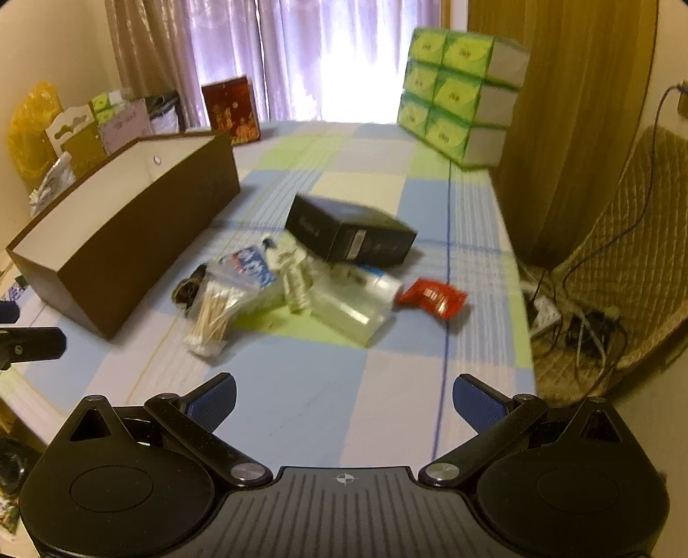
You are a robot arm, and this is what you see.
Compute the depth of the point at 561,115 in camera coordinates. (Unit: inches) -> 24.2 in.
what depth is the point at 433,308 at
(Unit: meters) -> 0.323 m.
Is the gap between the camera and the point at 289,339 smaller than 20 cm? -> No.
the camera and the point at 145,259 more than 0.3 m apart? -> Yes.
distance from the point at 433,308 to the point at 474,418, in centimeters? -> 22.4 cm.
